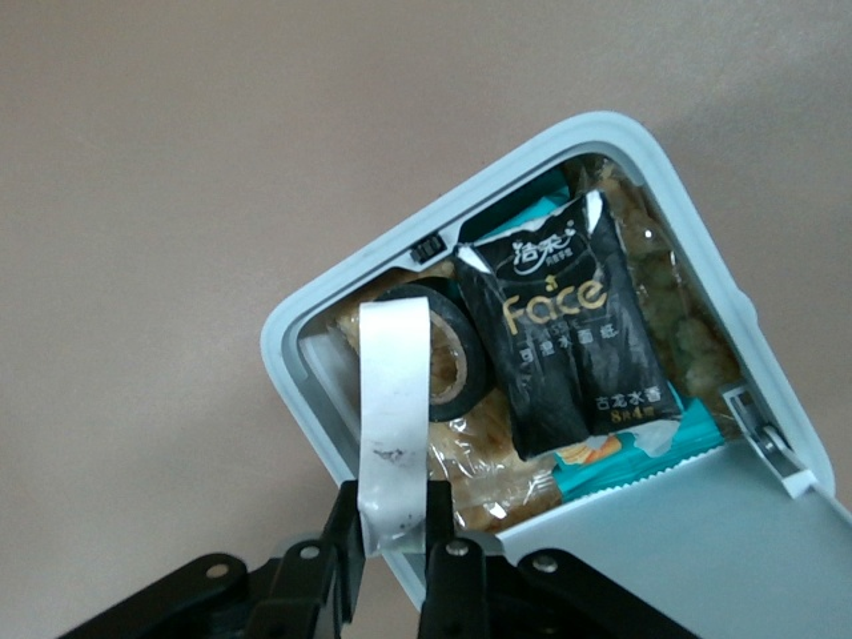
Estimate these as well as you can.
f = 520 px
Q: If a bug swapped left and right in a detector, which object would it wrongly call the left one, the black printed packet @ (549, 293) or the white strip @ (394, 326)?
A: The black printed packet.
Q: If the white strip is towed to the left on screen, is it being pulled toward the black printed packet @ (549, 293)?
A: No.
